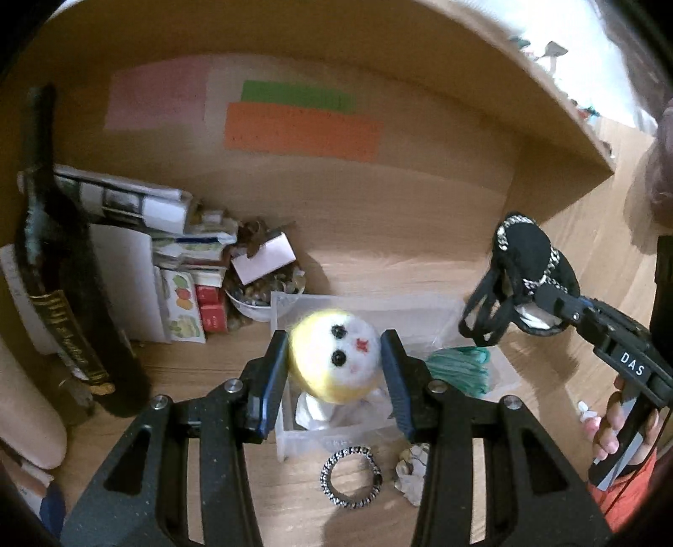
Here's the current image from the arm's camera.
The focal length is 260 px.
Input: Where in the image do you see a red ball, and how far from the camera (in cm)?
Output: This image doesn't seem to have a red ball in it.
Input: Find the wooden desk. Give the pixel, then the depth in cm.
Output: (420, 260), 45.0 cm
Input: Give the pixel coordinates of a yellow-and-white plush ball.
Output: (334, 355)
